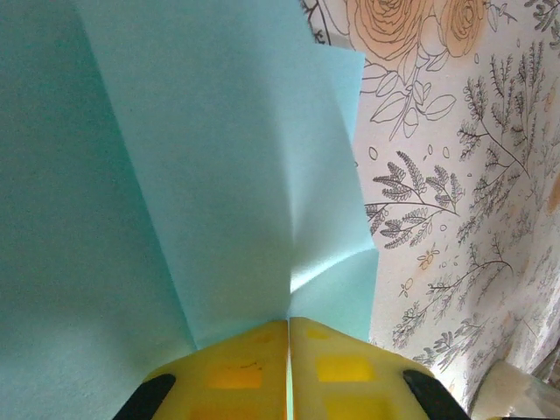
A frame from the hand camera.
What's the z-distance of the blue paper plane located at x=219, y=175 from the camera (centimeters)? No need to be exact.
7 cm
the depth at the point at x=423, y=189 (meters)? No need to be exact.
0.13 m
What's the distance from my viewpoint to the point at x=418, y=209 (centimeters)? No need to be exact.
14 cm
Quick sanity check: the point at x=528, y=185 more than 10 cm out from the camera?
yes
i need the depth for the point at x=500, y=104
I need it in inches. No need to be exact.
6 in
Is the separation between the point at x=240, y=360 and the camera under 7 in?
yes
